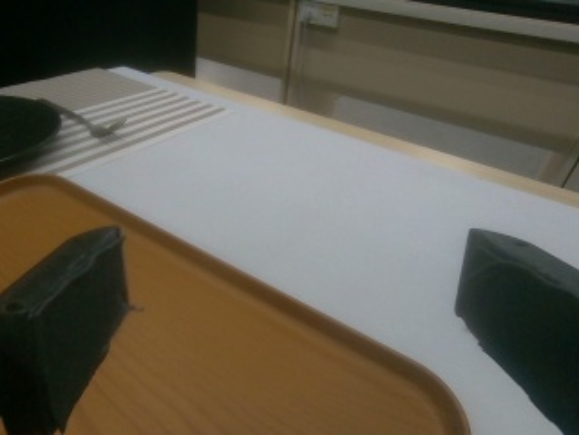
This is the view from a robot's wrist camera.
Relative to the camera, the point at (x=129, y=241) sits at a depth of 289 mm.
The point at (x=431, y=109) lies at roughly 1352 mm from the camera.
In terms of distance to the camera, between the point at (x=485, y=37) and the point at (x=438, y=165) the larger belongs to the point at (x=485, y=37).
Comparing the point at (x=339, y=214) and the point at (x=422, y=323), the more distant object is the point at (x=339, y=214).
